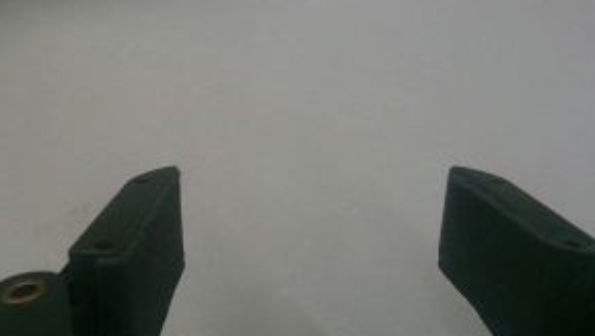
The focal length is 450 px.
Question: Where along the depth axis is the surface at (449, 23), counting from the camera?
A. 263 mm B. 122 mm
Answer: A.

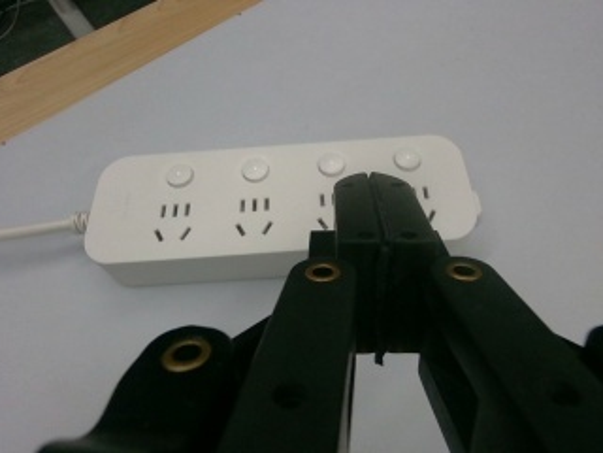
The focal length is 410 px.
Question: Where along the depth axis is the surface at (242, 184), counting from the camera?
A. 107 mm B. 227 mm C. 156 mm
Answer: B.

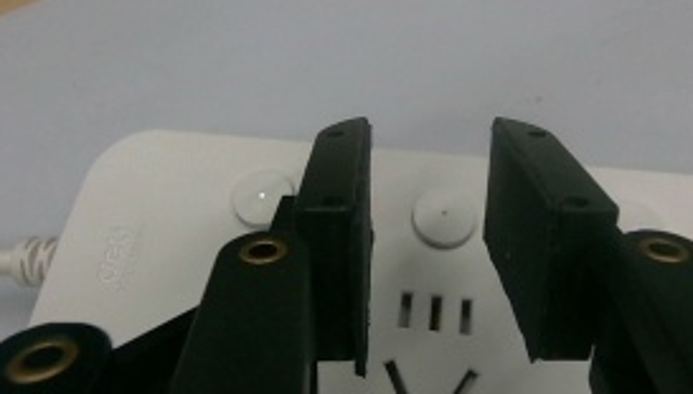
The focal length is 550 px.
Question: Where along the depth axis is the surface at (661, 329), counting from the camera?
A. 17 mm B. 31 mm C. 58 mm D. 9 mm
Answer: C.

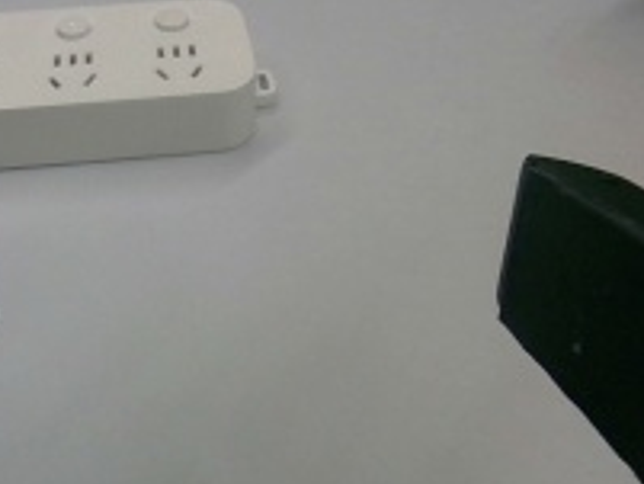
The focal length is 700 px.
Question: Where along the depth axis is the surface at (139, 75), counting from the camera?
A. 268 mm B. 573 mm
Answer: A.

